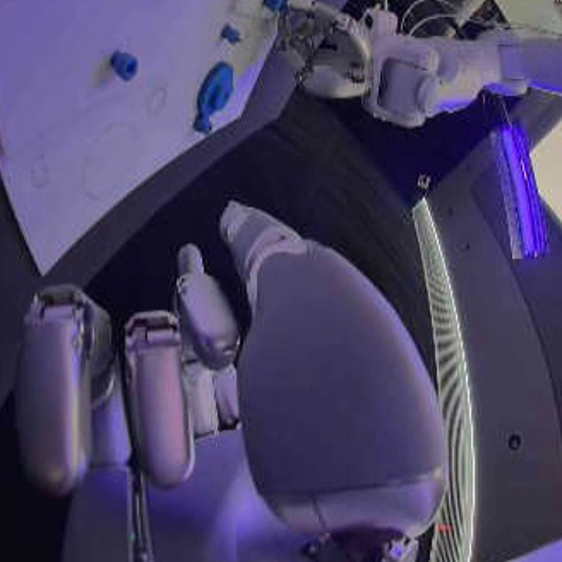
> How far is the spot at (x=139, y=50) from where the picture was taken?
11.1 cm
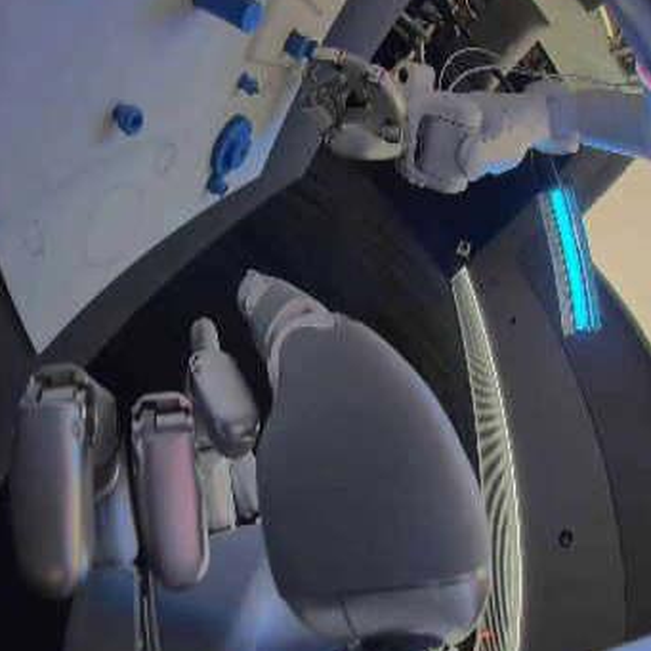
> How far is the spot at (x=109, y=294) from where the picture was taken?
20.2 cm
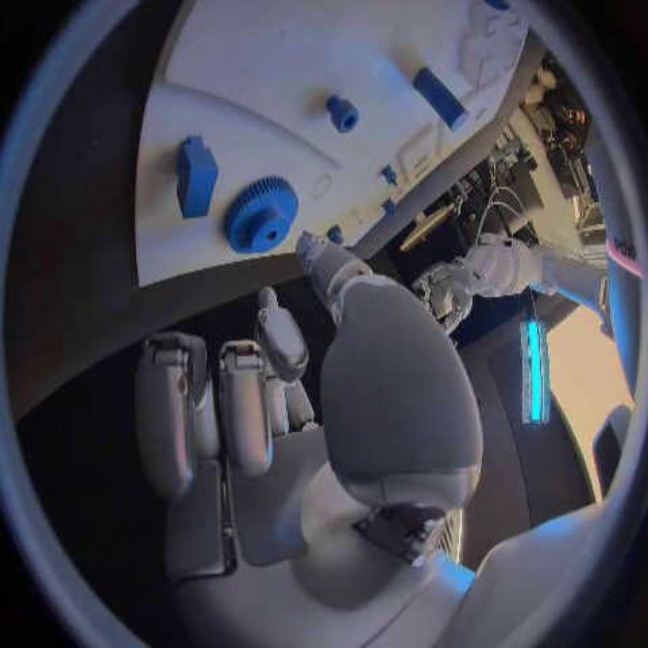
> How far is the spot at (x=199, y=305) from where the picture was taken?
19.1 cm
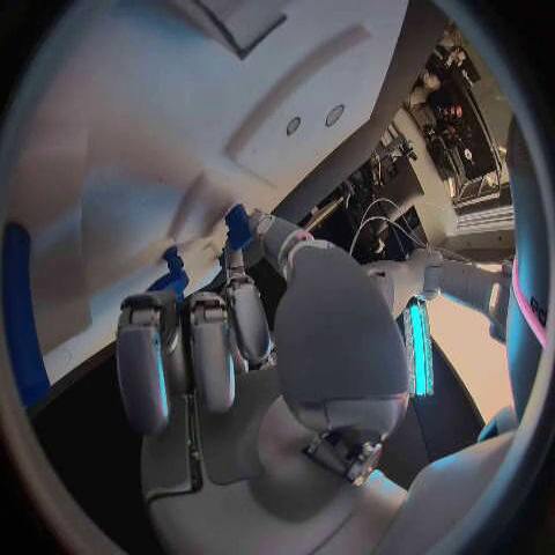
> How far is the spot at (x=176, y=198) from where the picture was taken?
7.8 cm
